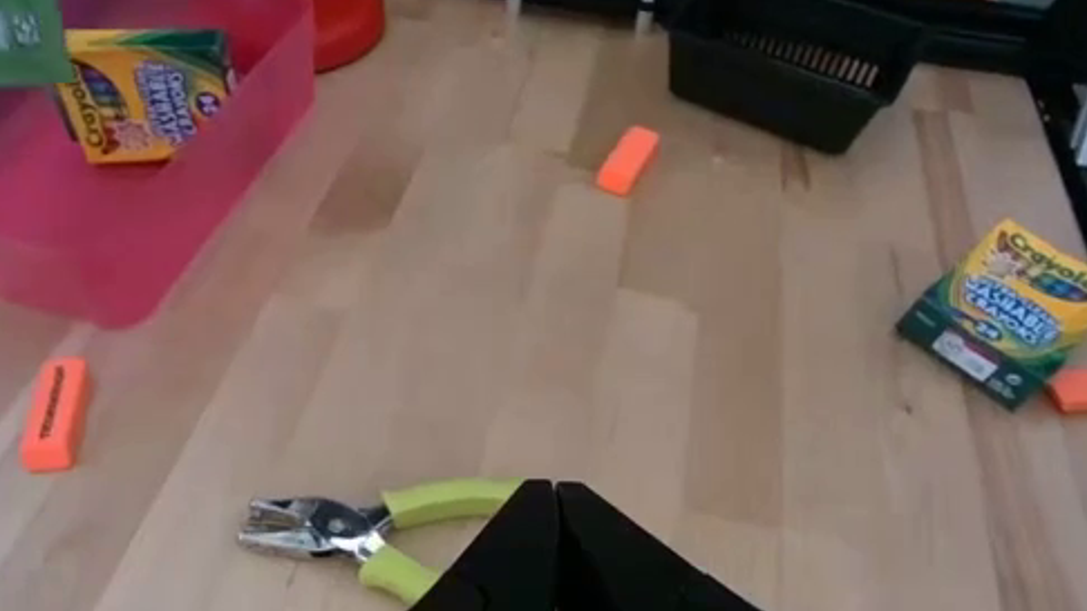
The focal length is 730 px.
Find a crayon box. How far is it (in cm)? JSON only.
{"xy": [1007, 307], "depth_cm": 37.8}
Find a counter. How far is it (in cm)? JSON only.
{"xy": [497, 332], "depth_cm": 39.3}
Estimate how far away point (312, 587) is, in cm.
30.9
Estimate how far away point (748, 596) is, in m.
0.311
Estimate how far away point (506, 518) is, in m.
0.090
